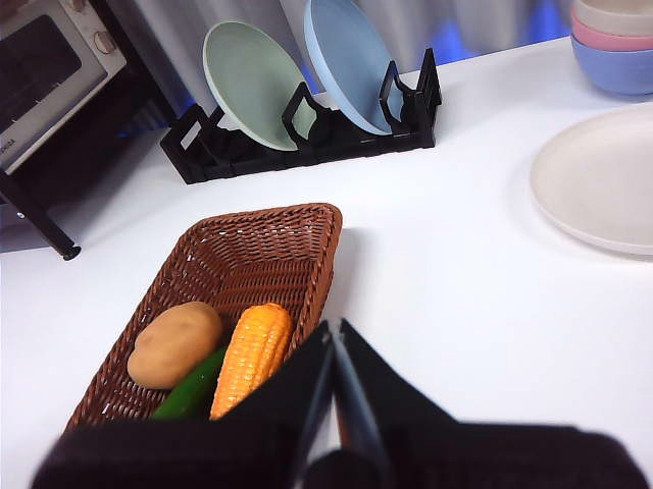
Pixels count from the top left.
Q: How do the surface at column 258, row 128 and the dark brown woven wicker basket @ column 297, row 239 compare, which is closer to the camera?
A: The dark brown woven wicker basket @ column 297, row 239.
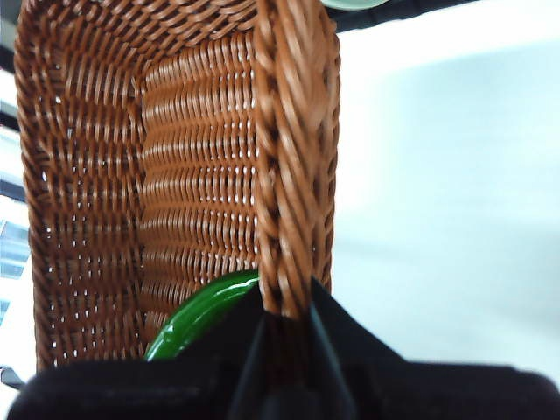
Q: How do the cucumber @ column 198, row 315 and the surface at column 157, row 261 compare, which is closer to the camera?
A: The cucumber @ column 198, row 315.
